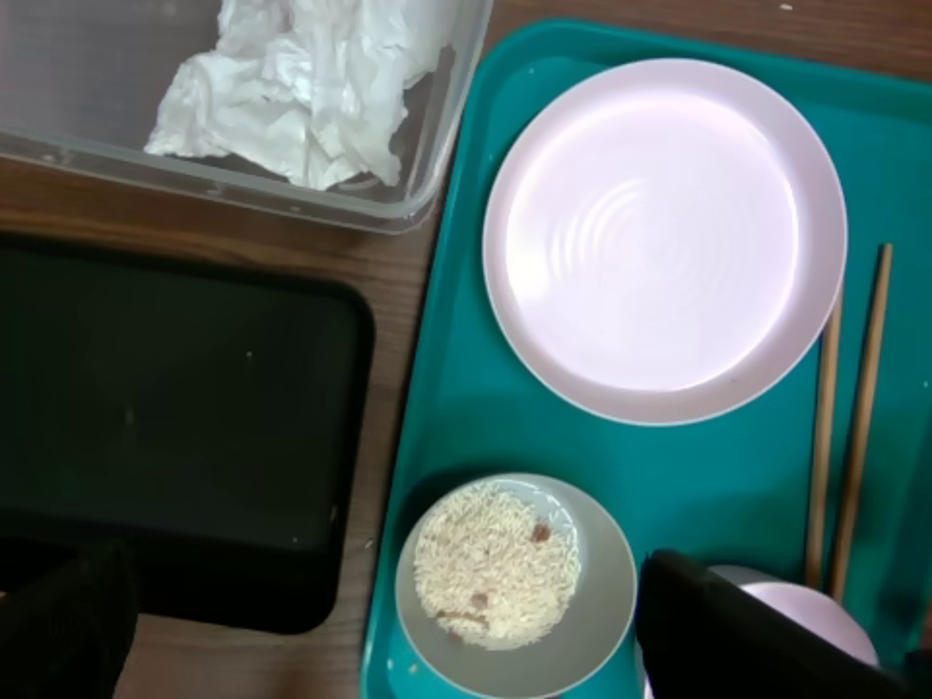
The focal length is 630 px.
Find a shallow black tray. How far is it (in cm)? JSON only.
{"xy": [119, 410], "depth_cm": 35.3}
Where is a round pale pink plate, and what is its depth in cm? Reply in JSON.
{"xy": [665, 239], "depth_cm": 33.5}
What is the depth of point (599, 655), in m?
0.32
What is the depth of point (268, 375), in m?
0.35
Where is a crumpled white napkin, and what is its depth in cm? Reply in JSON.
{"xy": [301, 88], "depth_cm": 28.3}
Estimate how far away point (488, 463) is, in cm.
35.4
